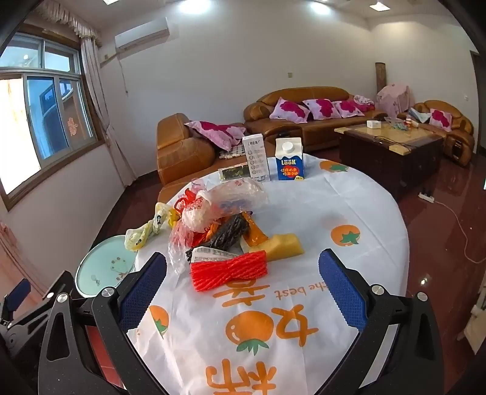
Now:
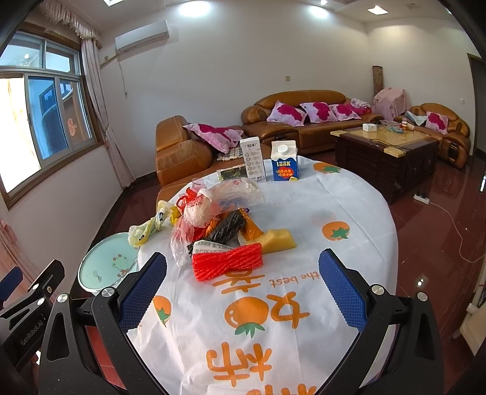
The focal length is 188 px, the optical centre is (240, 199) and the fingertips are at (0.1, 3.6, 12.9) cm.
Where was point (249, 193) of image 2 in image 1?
[252, 195]
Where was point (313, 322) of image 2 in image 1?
[322, 340]
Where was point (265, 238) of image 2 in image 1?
[269, 244]
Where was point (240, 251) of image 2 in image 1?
[243, 259]
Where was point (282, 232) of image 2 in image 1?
[288, 237]
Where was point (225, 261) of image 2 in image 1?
[226, 271]
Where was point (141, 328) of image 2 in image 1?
[139, 337]
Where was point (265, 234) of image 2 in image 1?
[269, 240]
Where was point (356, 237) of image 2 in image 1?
[368, 242]
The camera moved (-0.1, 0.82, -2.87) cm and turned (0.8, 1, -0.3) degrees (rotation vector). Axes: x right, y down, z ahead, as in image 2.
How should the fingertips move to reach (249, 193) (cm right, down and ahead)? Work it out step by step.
In image 1: (252, 195)
Lens distortion: small
Without the rotation = (252, 195) rotated by (-0.8, -1, 0.3) degrees = (249, 198)
Parallax in y = 198 - 193 = 5 px, too small to triangulate
Depth by eye: about 33.8 cm
Right of the camera = (x - centre x) * depth / focal length = (249 - 240) * 33.8 / 188 = 1.6 cm
Down from the camera = (y - centre y) * depth / focal length = (193 - 199) * 33.8 / 188 = -1.1 cm
Offset = (right, down, depth) - fingertips = (1.6, -1.1, 33.8) - (0.1, 3.6, 12.9) = (1.5, -4.7, 20.9) cm
Between the fingers? no
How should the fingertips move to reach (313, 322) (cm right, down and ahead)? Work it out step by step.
In image 1: (322, 340)
Lens distortion: too large to triangulate
Depth by eye: about 17.4 cm
Right of the camera: about 8.6 cm
Down from the camera: about 14.6 cm
Offset = (right, down, depth) - fingertips = (8.6, 14.6, 17.4) - (0.1, 3.6, 12.9) = (8.5, 11.0, 4.5) cm
Between the fingers? no
